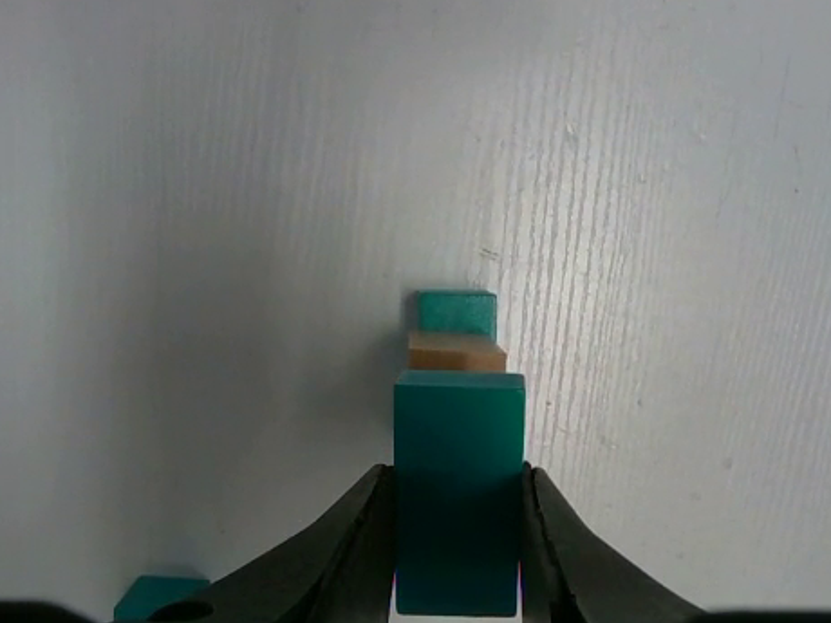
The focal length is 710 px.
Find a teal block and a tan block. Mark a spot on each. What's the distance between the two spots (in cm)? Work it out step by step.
Teal block: at (459, 419), depth ~ 13.4 cm
Tan block: at (436, 351), depth ~ 17.5 cm
Offset across the image ~ 1.8 cm
Depth offset = 17.5 - 13.4 = 4.1 cm
Straight-line distance = sqrt(offset across the image**2 + depth offset**2) = sqrt(1.8**2 + 4.1**2) = 4.5 cm
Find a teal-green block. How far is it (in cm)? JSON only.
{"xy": [154, 591], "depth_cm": 24.6}
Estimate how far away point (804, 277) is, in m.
0.261
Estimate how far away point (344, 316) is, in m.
0.244
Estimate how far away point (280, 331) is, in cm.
24.3
